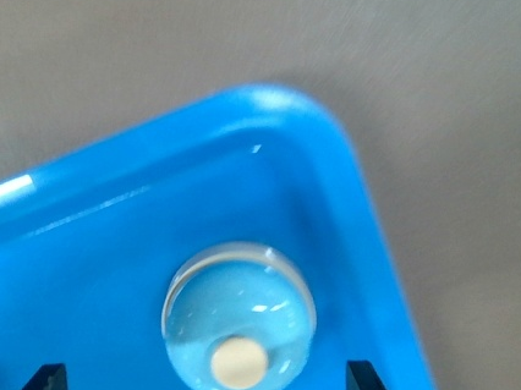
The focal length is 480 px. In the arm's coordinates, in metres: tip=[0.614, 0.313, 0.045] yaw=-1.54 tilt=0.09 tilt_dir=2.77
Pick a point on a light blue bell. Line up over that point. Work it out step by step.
Light blue bell: at (239, 325)
Where the gripper would land: (208, 361)
Error right in the picture ≈ 0.011 m
Error up in the picture ≈ 0.012 m
Picture right, in the arm's axes = (cos(yaw), sin(yaw)) = (cos(-1.54), sin(-1.54)) = (0.031, -1.000)
Picture up, in the arm's axes = (-sin(yaw), cos(yaw)) = (1.000, 0.031)
Move = error right * picture right + error up * picture up = 0.011 * (0.031, -1.000) + 0.012 * (1.000, 0.031) = (0.012, -0.011) m
Target = tip + move = (0.614, 0.313) + (0.012, -0.011) = (0.626, 0.302) m
Distance to move = sqrt(0.012^2 + (-0.011)^2) = 0.016 m
Lined up to begin with (within 0.02 m)? 0.016 < 0.02, so yes
